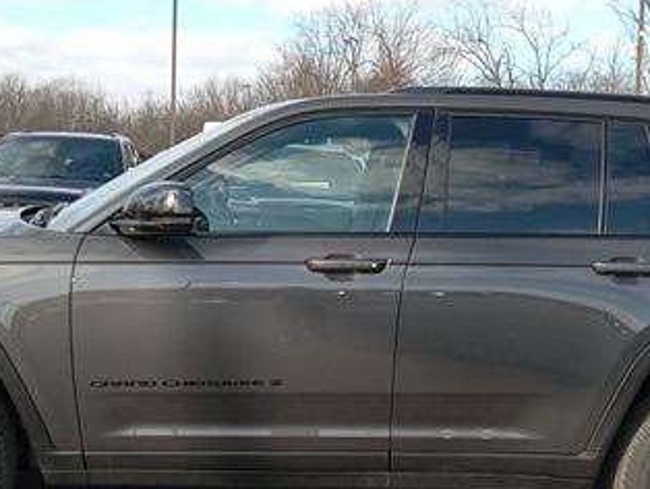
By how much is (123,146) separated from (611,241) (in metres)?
8.23

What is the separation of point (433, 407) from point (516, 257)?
639 mm

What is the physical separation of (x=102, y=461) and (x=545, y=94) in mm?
2252

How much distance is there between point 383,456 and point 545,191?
3.91 feet

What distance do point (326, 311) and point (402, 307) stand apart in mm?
282

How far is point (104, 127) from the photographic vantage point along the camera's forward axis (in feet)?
195

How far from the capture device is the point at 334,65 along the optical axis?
3805 centimetres

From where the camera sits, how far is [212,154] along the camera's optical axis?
3508 millimetres

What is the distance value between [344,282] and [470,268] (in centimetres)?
47

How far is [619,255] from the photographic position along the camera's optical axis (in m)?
3.37

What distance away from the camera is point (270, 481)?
343 centimetres

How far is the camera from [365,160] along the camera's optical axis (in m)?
3.53

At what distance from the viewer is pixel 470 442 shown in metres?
3.40

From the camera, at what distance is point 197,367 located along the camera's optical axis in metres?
3.32

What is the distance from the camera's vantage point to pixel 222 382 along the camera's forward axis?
131 inches

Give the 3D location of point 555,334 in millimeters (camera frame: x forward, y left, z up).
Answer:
(3335, -860, -336)

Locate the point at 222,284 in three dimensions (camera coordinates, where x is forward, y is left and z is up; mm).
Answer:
(3280, 375, -149)

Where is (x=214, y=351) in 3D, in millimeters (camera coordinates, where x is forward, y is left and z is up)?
(3306, 410, -395)
